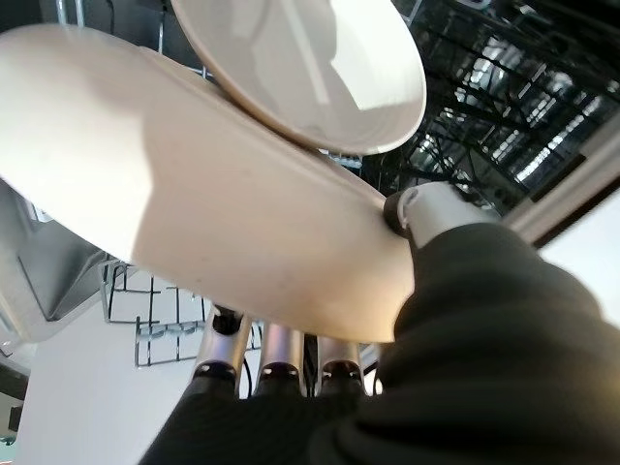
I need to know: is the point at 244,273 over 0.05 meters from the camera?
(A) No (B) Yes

B

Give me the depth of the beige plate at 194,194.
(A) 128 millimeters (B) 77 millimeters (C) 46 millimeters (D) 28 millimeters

B

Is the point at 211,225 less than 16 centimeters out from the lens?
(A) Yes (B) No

A

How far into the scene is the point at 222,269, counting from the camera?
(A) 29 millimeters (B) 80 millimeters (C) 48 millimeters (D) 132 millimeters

B

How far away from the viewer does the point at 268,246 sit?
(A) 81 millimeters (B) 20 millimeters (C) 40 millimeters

A

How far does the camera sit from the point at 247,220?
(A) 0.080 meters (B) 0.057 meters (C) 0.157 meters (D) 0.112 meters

A

